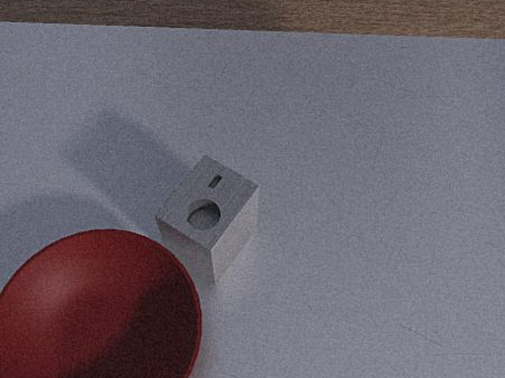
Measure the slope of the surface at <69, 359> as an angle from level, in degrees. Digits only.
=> 1
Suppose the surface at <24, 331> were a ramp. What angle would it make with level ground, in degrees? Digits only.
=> 48
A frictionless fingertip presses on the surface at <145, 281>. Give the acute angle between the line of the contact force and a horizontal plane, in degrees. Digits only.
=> 50
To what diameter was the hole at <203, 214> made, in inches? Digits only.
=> 1
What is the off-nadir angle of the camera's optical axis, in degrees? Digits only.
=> 29
